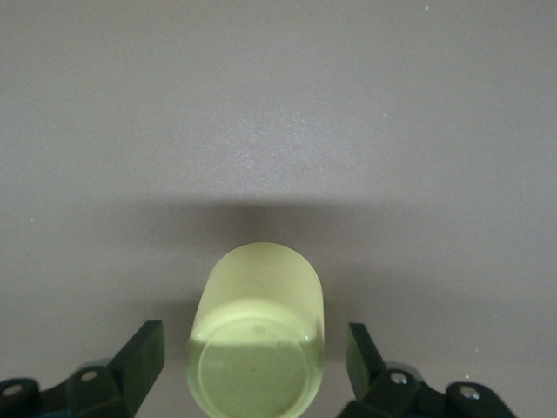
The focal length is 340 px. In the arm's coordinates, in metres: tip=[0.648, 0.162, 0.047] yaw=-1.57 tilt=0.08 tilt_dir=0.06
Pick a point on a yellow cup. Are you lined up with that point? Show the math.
Yellow cup: at (257, 335)
Going straight down, the gripper lands at: (258, 333)
Offset right in the image ≈ 0.001 m
Offset up in the image ≈ 0.012 m
Image right, in the arm's axes = (cos(yaw), sin(yaw)) = (cos(-1.57), sin(-1.57)) = (0.001, -1.000)
Image up, in the arm's axes = (-sin(yaw), cos(yaw)) = (1.000, 0.001)
Move = offset right × image right + offset up × image up = 0.001 × (0.001, -1.000) + 0.012 × (1.000, 0.001) = (0.012, -0.001) m
Goal = tip + move = (0.648, 0.162) + (0.012, -0.001) = (0.660, 0.161) m
Distance to move = √(0.012² + (-0.001)²) = 0.012 m
Lined up (within 0.02 m)? 0.012 < 0.02, so yes
